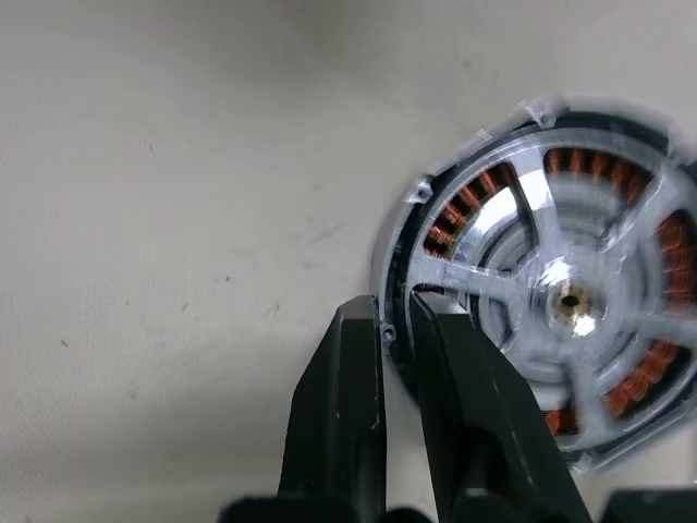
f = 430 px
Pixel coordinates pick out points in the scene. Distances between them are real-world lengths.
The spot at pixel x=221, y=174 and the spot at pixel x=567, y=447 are 11.0 cm apart.
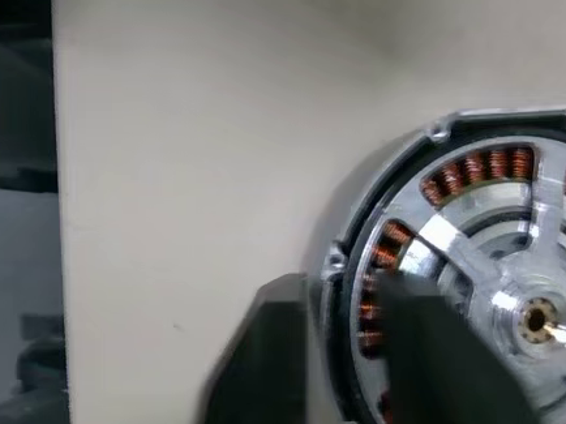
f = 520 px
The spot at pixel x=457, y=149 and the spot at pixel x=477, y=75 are 4.0 cm apart.
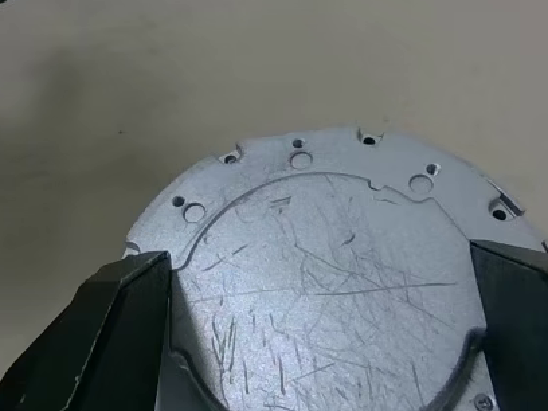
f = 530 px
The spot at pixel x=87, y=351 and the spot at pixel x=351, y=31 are 14.0 cm apart.
